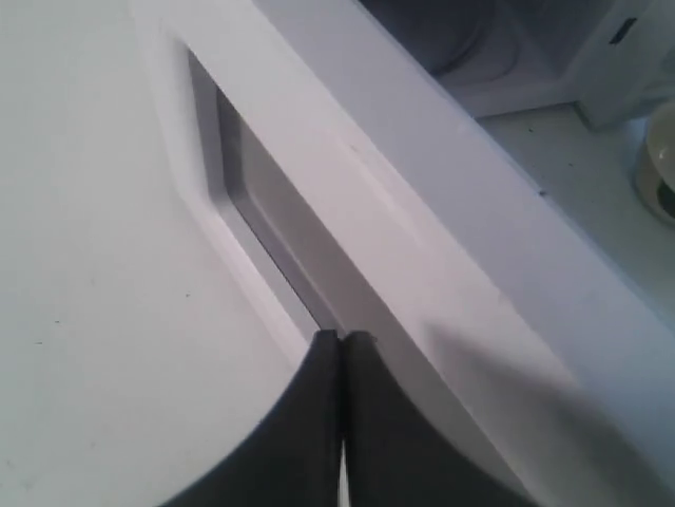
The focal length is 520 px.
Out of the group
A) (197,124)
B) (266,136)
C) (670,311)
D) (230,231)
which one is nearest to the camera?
(266,136)

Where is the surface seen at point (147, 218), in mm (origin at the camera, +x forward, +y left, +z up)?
(387, 140, 9)

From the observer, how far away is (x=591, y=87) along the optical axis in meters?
0.411

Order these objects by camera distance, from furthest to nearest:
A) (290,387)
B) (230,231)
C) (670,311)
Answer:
(670,311), (230,231), (290,387)

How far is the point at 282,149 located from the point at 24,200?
29.9 centimetres

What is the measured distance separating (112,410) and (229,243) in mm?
122

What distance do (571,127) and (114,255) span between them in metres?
0.404

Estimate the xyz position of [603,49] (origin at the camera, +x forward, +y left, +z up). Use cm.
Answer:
(37.2, -19.0, 12.8)

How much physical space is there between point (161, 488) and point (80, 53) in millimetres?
366

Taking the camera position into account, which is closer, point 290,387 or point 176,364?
point 290,387

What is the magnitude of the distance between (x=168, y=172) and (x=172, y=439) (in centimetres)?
19.9

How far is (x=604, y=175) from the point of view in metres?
0.455

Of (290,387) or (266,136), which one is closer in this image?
(290,387)

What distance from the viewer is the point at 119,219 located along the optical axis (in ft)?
1.260

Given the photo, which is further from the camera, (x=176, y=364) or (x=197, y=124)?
(x=176, y=364)

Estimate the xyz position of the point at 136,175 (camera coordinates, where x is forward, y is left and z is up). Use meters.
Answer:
(0.405, 0.154, 0.042)

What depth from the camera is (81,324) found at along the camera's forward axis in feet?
1.115

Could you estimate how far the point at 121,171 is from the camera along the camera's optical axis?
405mm

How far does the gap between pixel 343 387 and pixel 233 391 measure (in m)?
0.255

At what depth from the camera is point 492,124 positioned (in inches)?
18.20

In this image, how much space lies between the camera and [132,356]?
0.333m

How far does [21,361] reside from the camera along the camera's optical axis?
324 mm

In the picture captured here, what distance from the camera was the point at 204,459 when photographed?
0.307 meters
